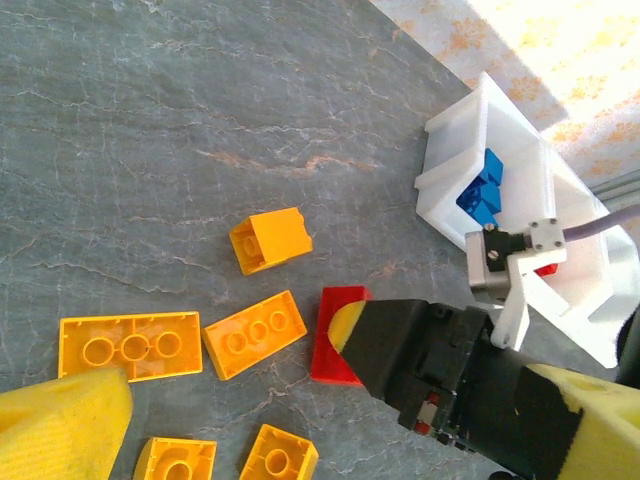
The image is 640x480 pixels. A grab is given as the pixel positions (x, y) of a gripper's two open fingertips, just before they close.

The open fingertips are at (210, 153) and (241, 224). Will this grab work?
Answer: No

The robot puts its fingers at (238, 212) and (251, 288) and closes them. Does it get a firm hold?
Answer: Yes

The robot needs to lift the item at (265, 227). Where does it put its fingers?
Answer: [[252, 208], [278, 282]]

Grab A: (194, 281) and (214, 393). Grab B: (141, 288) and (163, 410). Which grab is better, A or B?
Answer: B

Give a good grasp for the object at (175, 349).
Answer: [[128, 299], [128, 406]]

